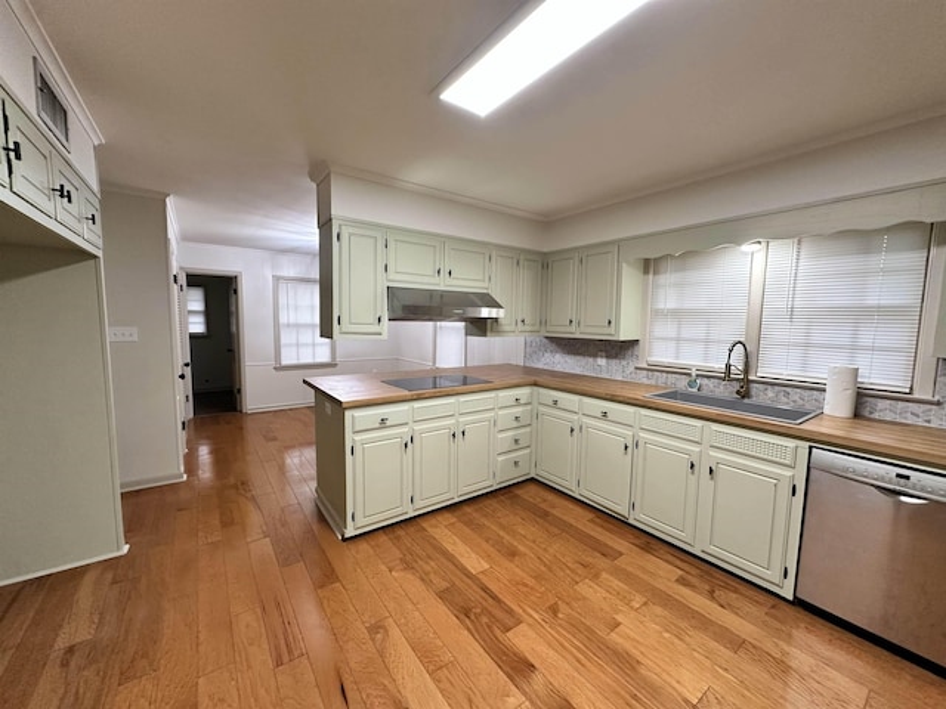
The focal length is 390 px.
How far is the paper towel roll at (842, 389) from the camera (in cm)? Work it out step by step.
Endpoints: (844, 365), (838, 417)
Real size ≈ 29.8 cm
Apparent size = sqrt((844 - 838)^2 + (417 - 365)^2) = 52 px
Depth = focal length * real size / apparent size = 390 * 29.8 / 52 = 223.5 cm
